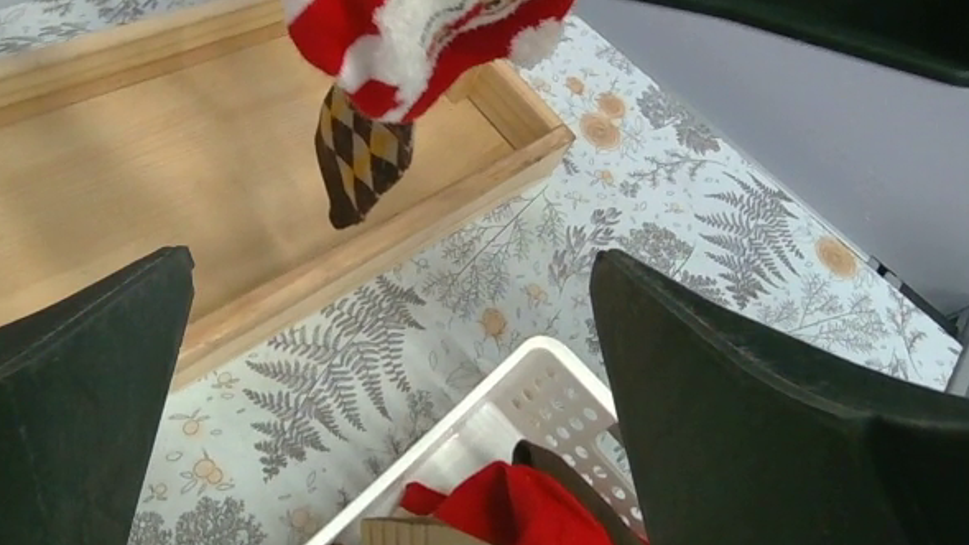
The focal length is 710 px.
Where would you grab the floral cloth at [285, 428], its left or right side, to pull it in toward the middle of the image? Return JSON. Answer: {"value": "right"}
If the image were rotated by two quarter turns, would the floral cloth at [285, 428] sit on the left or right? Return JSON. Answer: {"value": "right"}
